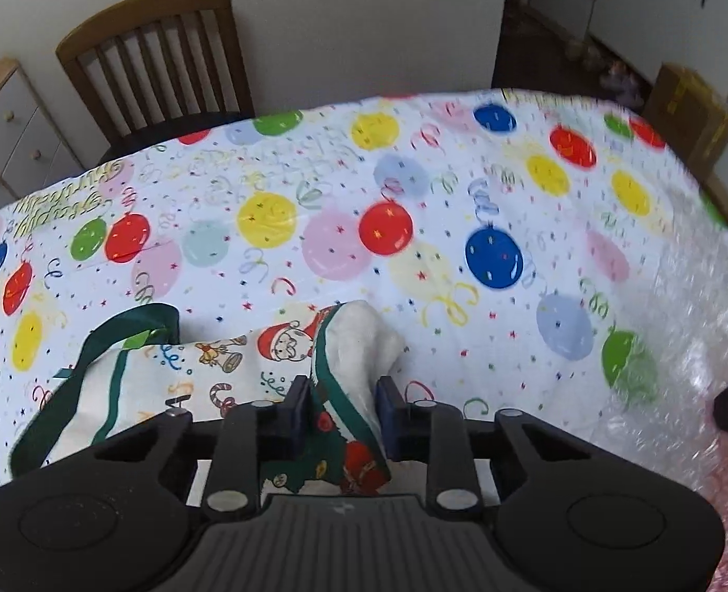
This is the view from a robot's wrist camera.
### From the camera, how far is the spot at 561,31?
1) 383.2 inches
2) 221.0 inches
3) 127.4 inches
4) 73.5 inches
4) 73.5 inches

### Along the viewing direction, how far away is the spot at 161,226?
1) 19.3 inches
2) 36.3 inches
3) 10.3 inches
3) 10.3 inches

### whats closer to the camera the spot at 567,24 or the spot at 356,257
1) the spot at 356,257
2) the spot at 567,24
1) the spot at 356,257

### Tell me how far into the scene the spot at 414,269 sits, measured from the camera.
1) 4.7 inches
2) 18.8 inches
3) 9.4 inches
3) 9.4 inches

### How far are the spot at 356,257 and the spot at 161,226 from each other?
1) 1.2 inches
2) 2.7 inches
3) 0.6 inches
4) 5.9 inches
4) 5.9 inches

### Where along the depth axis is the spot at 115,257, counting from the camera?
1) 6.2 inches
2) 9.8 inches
2) 9.8 inches

